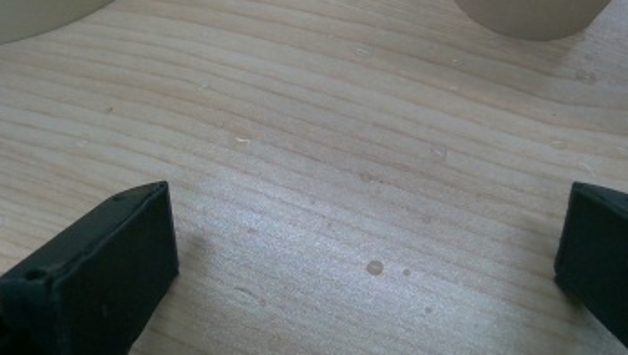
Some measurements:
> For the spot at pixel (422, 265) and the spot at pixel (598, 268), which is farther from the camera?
The spot at pixel (422, 265)
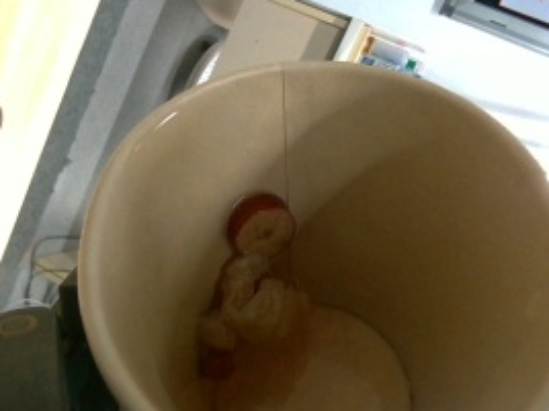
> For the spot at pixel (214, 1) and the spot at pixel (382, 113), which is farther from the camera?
The spot at pixel (214, 1)
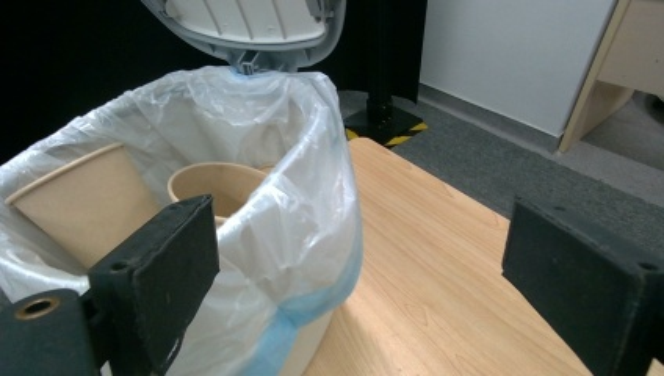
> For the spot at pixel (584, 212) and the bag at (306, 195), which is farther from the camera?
The spot at pixel (584, 212)
